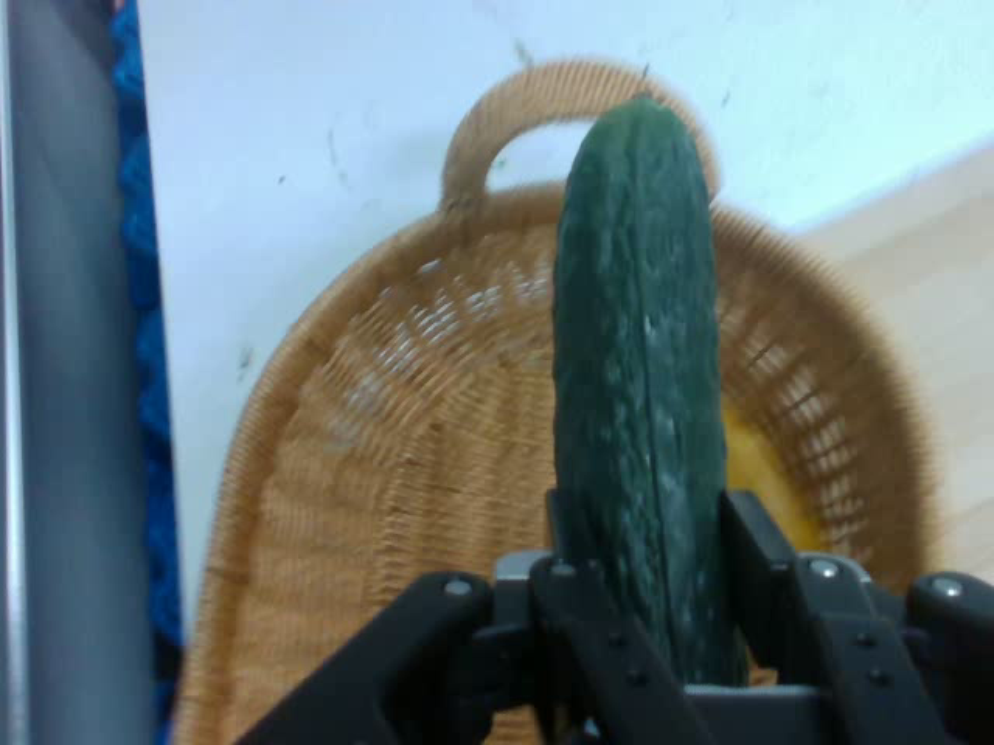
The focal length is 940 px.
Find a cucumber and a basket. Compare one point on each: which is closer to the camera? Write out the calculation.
Cucumber: pixel (640, 359), depth ≈ 16.6 cm
Basket: pixel (371, 512), depth ≈ 41.5 cm
Compare the depths: 16.6 < 41.5
Answer: cucumber
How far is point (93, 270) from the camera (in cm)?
71.6
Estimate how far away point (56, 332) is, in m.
0.64
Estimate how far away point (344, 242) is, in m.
0.48
